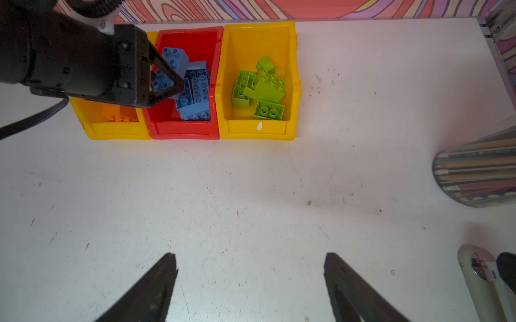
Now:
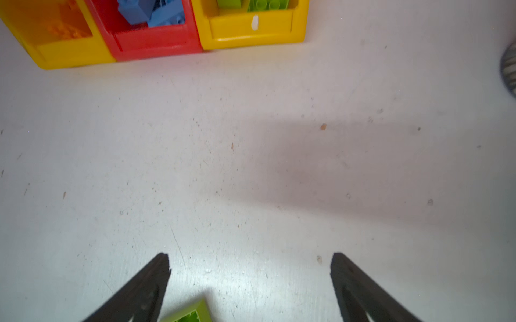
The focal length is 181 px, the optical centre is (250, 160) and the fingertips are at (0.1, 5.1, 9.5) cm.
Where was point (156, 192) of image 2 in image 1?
[170, 249]
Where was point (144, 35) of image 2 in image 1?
[177, 125]
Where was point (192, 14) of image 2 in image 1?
[216, 117]
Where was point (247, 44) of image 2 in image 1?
[253, 137]
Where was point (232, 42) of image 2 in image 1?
[242, 136]
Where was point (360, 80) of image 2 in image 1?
[336, 170]
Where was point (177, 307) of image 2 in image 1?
out of view
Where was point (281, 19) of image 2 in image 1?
[278, 126]
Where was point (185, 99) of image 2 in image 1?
[202, 171]
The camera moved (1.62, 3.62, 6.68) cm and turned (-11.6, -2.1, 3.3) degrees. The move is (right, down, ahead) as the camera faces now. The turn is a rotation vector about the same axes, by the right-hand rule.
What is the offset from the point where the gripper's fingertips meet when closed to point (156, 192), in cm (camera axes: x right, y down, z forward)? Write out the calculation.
Match in image 1: (170, 249)
Lens distortion: small
Corrected for the turn = (170, 249) rotated by (11.6, 2.1, -3.3) degrees = (187, 210)
Shift in x = 187 - 156 = 31 px
Pixels from centre = 187 - 250 = -63 px
Depth = (focal length · move right - pixels from centre · move ahead) / shift = (181 · 1.62 - (-63) · 6.68) / 31 = (293.22 - (-420.84)) / 31 = 714.06 / 31 = 23.0 cm
Right of the camera ≈ -12.0 cm
Down from the camera ≈ 3.8 cm
From the fingertips = (right, down, depth) - fingertips = (-12.0, 3.8, 23.0) - (0.1, 5.1, 9.5) = (-12.1, -1.3, 13.5) cm
Would the fingertips close on that exact spot? no
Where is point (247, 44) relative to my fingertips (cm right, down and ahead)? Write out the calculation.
Match in image 1: (253, 137)
Lens distortion: small, but non-square pixels can throw off triangulation
Depth by eye ≈ 21.9 cm
Right of the camera ≈ -0.3 cm
Down from the camera ≈ -13.2 cm
From the fingertips = (right, down, depth) - fingertips = (-0.3, -13.2, 21.9) - (0.1, 5.1, 9.5) = (-0.4, -18.3, 12.4) cm
Would the fingertips close on that exact spot? no
